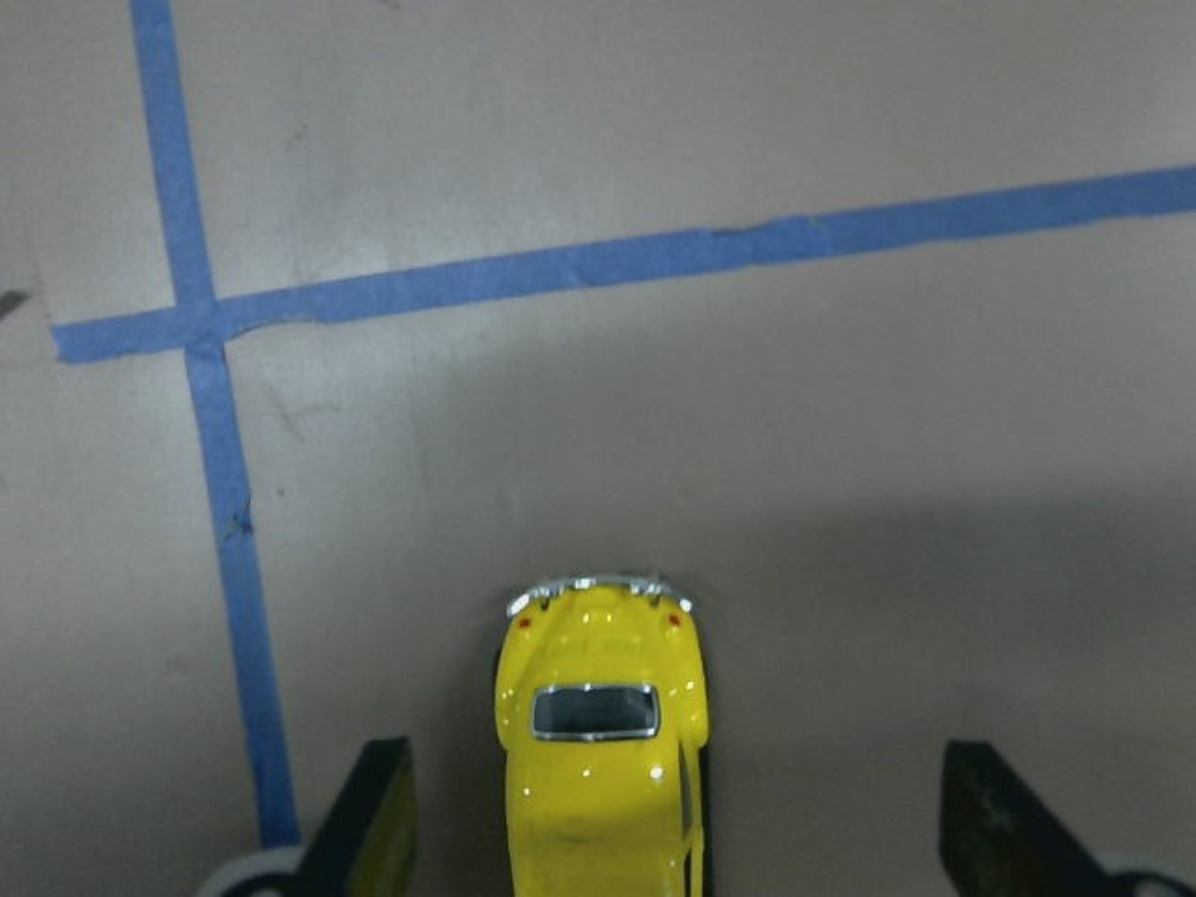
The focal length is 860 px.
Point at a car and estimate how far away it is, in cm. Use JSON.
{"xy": [600, 681], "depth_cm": 18.3}
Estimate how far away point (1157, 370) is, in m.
0.208
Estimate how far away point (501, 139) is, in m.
0.216
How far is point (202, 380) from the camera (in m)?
0.222
